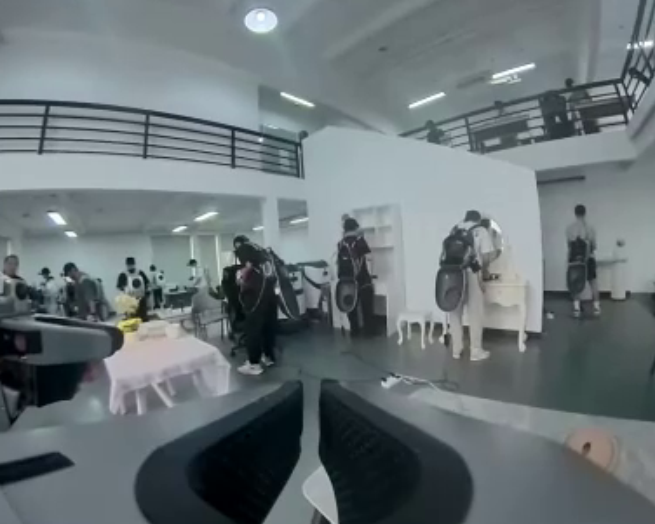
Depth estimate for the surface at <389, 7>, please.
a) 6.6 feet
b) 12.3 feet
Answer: b)
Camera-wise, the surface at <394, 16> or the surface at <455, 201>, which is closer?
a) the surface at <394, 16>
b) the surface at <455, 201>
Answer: b)
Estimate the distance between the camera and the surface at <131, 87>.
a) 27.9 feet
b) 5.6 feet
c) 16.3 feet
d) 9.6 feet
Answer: d)
